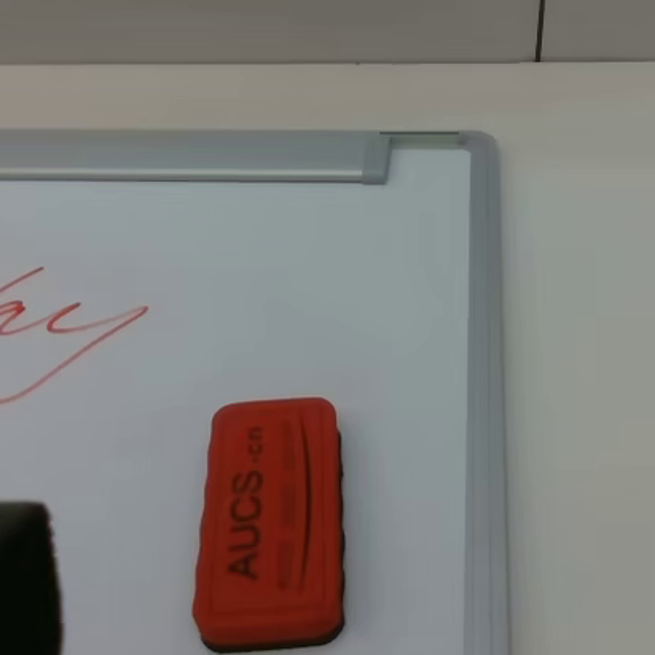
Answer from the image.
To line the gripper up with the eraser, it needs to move 4.2 cm left.
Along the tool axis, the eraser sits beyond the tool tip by 20.8 cm.
